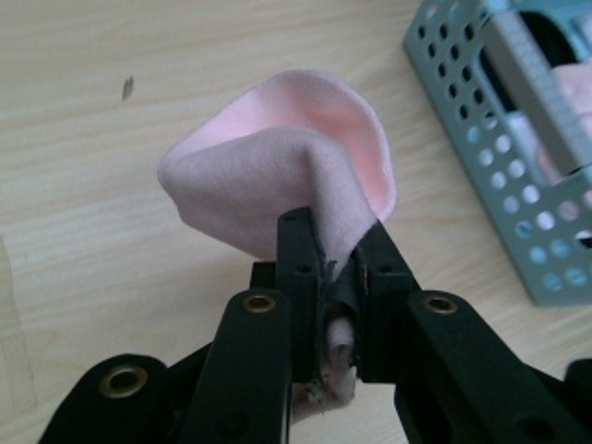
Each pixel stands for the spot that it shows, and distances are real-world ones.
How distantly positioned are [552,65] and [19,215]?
13.12 inches

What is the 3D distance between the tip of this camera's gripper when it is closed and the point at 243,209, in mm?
34

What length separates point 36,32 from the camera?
23.1 cm

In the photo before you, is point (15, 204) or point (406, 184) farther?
point (406, 184)

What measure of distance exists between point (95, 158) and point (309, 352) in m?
0.185

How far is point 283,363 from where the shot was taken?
59mm

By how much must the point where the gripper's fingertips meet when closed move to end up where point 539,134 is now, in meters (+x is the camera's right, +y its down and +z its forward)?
(0.098, -0.045, 0.063)

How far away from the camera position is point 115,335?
0.189 m

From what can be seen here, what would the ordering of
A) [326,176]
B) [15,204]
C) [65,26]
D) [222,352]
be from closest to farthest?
[222,352] → [326,176] → [15,204] → [65,26]

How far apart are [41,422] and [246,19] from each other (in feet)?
0.823

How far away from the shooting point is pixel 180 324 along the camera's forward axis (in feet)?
0.641

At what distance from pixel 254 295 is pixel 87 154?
18.1 centimetres

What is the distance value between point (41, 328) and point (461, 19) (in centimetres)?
26.2

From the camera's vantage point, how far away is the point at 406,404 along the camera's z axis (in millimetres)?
75

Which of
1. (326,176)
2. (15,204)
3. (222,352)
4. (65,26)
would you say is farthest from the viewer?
(65,26)

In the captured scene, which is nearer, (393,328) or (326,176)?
(393,328)

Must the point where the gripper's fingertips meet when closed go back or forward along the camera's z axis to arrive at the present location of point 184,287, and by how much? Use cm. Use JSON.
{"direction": "forward", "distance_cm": 8.9}

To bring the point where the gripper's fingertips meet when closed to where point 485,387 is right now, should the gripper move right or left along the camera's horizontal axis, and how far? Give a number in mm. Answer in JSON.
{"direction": "right", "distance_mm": 17}

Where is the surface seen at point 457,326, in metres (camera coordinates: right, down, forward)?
(0.027, 0.017, 0.067)

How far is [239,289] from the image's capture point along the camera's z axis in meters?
0.206

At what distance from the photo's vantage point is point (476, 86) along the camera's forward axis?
21.9 centimetres

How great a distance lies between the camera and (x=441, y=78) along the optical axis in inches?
9.66

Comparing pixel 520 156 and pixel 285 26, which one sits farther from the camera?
pixel 285 26

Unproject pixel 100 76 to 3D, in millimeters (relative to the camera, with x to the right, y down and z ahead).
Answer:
(-114, -85, 229)

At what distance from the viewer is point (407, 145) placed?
0.822 ft

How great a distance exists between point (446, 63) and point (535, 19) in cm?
9.3

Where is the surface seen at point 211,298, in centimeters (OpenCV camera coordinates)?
(-4.3, 3.9, 20.2)
